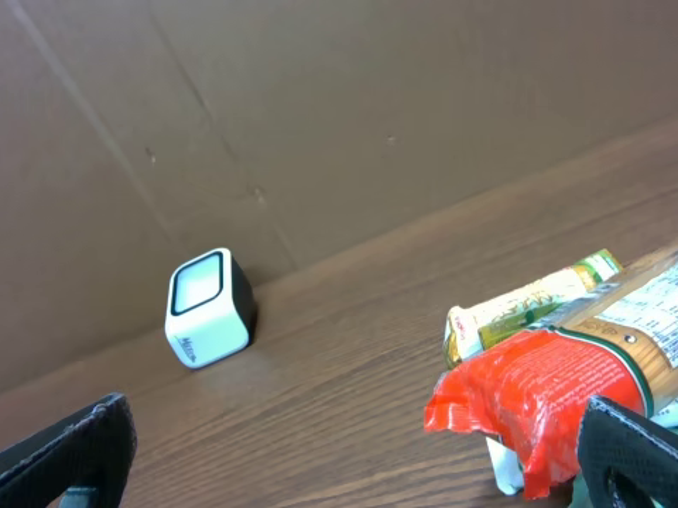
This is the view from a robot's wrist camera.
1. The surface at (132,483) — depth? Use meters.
0.421
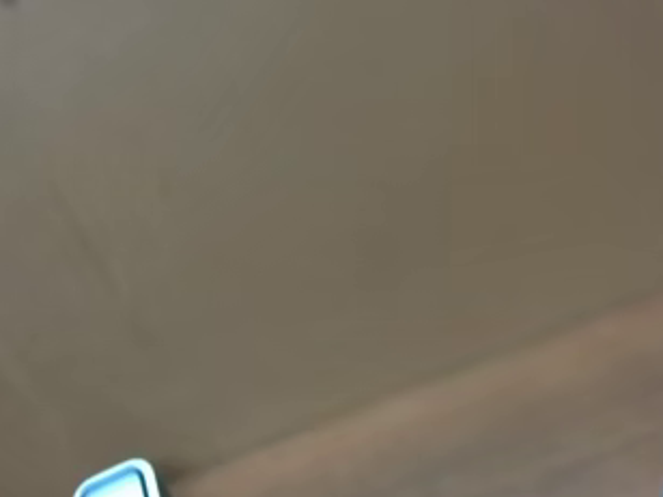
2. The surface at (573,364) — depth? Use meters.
0.737
